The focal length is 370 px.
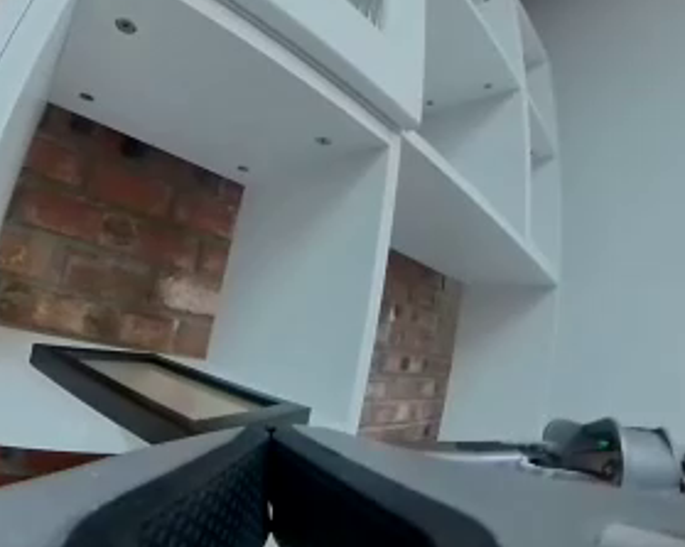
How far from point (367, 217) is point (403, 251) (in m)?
0.434

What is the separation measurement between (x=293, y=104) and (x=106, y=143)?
28.5 centimetres

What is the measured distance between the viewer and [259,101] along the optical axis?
264mm

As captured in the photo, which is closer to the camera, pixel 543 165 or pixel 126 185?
pixel 126 185

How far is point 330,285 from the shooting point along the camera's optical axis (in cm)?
32.0

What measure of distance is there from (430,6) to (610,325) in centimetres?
80.2

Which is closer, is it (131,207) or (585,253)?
(131,207)

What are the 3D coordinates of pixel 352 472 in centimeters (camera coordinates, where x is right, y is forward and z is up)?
(0.3, 8.2, -4.6)

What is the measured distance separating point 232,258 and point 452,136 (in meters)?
0.542

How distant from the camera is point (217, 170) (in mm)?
414

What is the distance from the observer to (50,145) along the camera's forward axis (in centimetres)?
33.3

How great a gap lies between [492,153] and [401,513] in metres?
0.720

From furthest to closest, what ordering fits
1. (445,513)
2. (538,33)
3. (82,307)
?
(538,33), (82,307), (445,513)

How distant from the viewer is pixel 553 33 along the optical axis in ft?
4.049

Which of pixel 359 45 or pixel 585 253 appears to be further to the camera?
pixel 585 253

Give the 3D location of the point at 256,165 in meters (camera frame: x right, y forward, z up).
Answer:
(-0.092, 0.386, 0.119)

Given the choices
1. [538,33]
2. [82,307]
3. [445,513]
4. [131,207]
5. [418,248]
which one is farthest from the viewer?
[538,33]

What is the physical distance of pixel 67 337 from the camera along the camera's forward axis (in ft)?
1.185

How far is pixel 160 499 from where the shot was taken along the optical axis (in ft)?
0.206

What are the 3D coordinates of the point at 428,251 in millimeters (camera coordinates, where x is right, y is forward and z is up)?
(163, 705, 41)

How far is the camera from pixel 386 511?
6.8cm

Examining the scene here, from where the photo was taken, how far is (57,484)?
0.199 ft

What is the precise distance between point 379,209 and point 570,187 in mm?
1072
